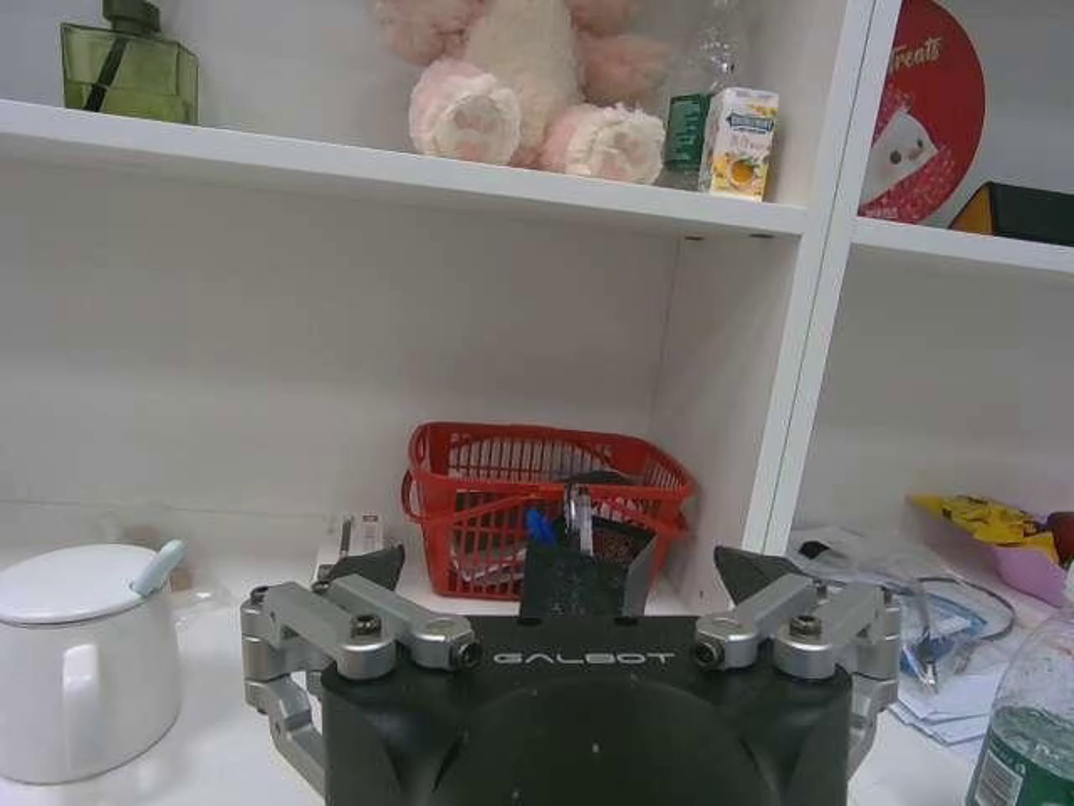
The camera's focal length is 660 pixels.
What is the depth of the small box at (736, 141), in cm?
46.0
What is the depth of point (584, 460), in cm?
70.9
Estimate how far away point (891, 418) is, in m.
0.766
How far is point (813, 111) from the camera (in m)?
0.449
